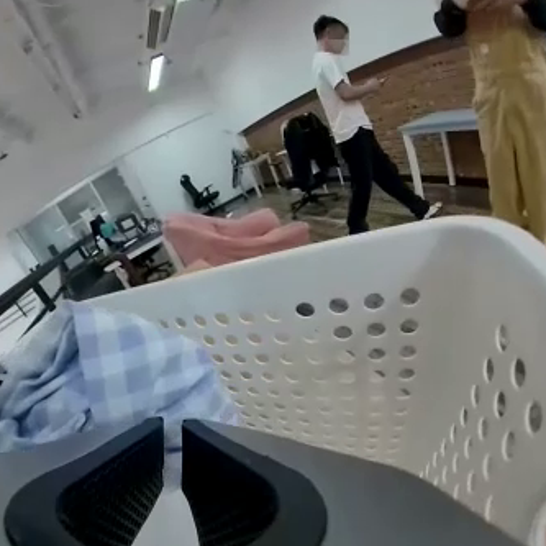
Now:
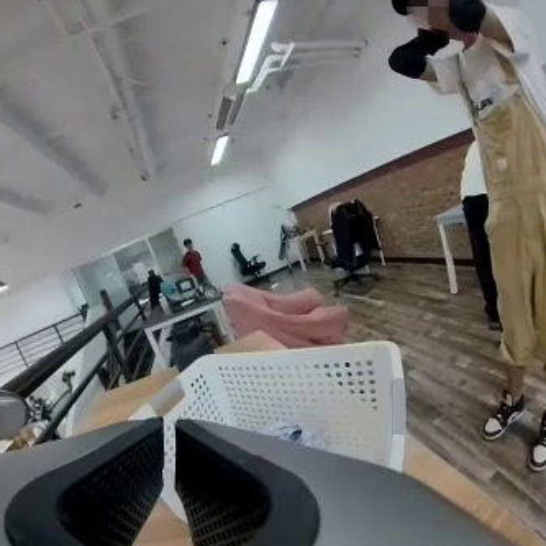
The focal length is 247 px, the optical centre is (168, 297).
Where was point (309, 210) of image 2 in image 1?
[260, 133]
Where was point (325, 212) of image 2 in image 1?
[277, 132]
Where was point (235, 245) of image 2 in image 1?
[184, 176]
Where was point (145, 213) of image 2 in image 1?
[82, 155]
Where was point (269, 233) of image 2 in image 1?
[220, 161]
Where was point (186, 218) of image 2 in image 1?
[128, 154]
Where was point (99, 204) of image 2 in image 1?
[28, 151]
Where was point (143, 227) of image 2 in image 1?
[83, 170]
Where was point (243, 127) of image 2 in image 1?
[179, 45]
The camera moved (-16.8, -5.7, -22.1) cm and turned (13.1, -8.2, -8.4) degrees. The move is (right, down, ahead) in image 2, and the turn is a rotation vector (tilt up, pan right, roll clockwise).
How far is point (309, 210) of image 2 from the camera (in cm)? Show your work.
In image 1: (260, 133)
Lens distortion: too large to triangulate
Depth ≈ 461.5 cm
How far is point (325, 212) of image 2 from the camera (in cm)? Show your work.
In image 1: (277, 132)
Lens distortion: too large to triangulate
Depth ≈ 412.9 cm
